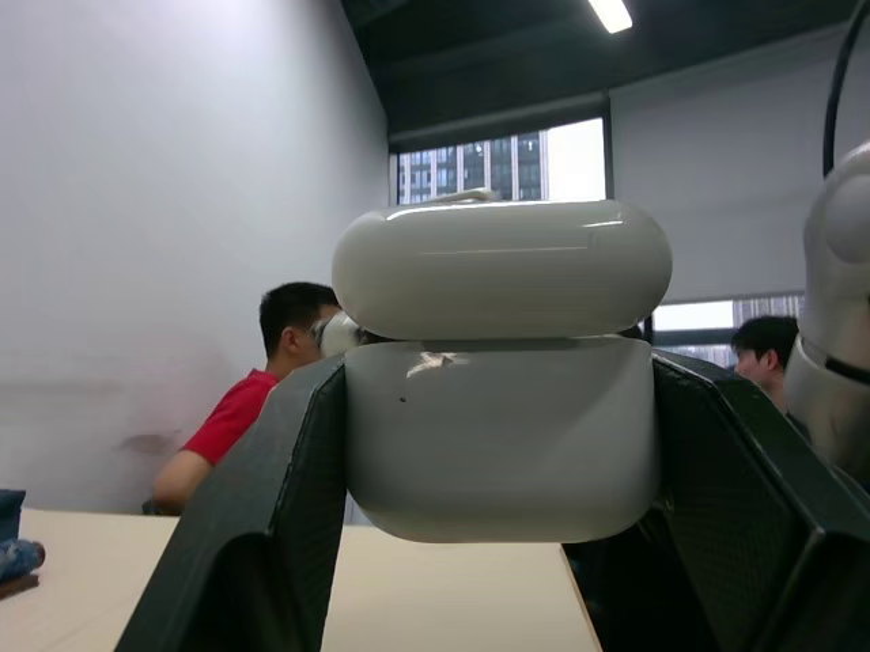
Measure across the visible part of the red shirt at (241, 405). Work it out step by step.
True span ≈ 18.7 cm
Endpoints: (202, 455), (267, 373)
Span in pixels = √((267 − 202)² + (455 − 373)²) = 105 px
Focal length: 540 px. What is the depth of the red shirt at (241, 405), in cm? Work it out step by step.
Depth = focal length × true span ÷ span in pixels = 540 × 18.7 ÷ 105 = 96.2 cm
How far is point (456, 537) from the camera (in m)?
0.085
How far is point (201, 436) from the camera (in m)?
0.915
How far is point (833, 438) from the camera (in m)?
0.274
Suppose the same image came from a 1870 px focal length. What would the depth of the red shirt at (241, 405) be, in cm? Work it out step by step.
Depth = focal length × true span ÷ span in pixels = 1870 × 18.7 ÷ 105 = 333.0 cm
